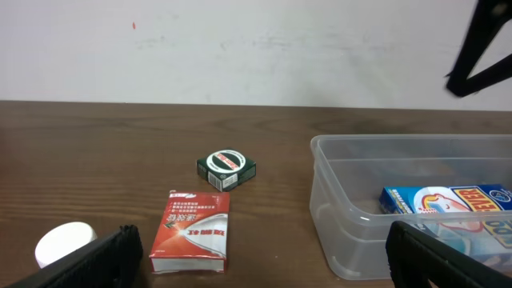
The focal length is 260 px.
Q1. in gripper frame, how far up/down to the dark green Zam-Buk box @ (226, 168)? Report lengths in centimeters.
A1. down 12 centimeters

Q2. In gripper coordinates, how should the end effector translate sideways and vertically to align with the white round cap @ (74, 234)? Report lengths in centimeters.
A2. left 12 centimeters / down 5 centimeters

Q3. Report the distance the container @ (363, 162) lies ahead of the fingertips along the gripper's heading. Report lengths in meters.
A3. 0.22 meters

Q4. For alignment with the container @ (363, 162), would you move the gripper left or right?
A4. right

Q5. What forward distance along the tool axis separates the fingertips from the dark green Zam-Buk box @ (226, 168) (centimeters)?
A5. 24 centimeters

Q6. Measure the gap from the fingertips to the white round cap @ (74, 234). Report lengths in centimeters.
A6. 14 centimeters

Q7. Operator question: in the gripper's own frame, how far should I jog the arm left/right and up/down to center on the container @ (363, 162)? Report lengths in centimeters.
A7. right 13 centimeters / down 9 centimeters

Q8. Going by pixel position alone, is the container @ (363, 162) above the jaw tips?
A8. yes

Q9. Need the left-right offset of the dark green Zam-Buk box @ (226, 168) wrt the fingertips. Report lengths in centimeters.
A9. left 4 centimeters

